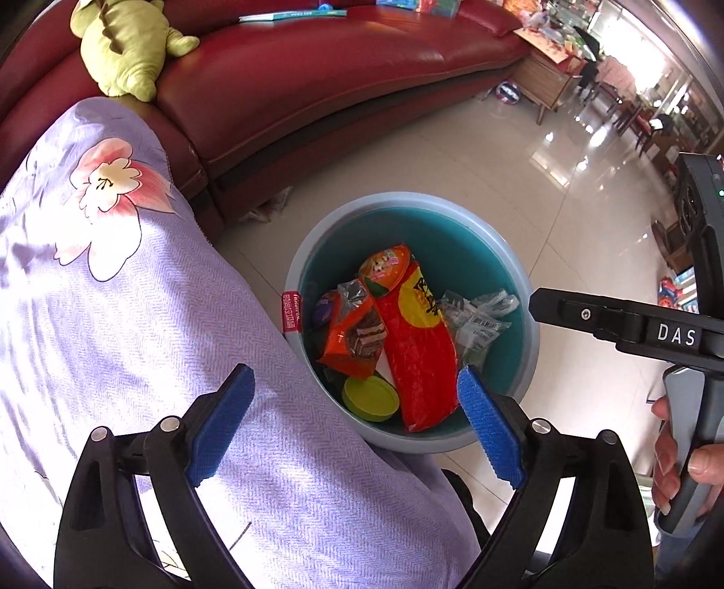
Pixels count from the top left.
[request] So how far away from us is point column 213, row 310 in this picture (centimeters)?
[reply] 13.3
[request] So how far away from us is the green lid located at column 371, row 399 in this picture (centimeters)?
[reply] 24.2
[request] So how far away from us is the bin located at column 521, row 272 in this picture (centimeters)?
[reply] 24.1
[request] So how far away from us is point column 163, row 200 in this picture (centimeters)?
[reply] 16.0
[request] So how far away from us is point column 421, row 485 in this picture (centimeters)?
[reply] 15.6
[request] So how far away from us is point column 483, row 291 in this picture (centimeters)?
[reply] 28.5
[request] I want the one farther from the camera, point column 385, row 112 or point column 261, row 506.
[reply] point column 385, row 112
